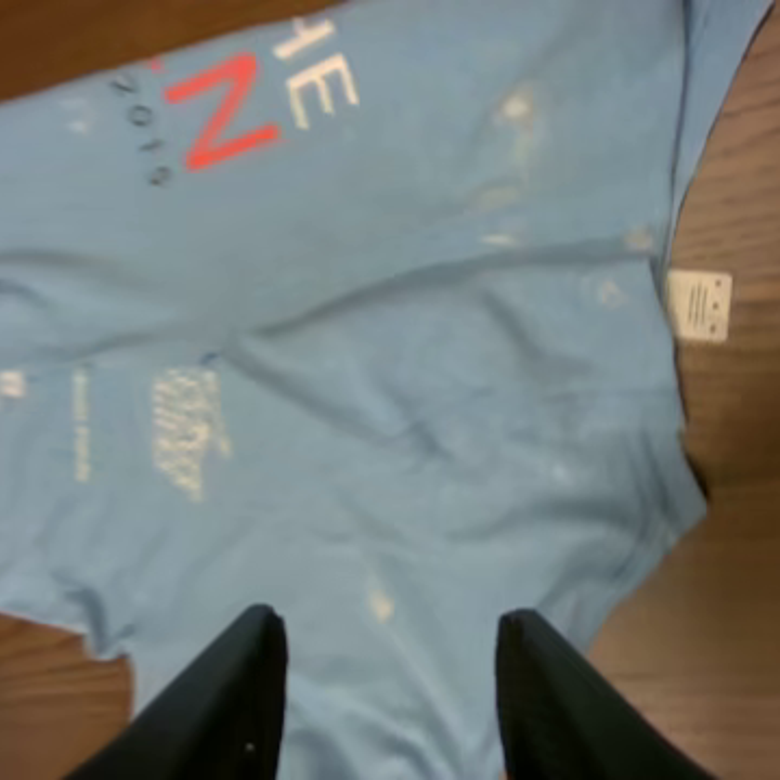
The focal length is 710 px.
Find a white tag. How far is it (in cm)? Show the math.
Location: (700, 289)
Edge pixels: (699, 271), (699, 341)
Size in the image = 341 - 271 = 70 px
True size ≈ 2.7 cm
Distance = focal length · true size / size in the image = 710 · 2.7 / 70 = 27.4 cm
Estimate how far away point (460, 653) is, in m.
0.331
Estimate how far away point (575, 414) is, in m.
0.295
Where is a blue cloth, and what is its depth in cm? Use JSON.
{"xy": [189, 345], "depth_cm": 37.6}
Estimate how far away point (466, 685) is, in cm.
33.0
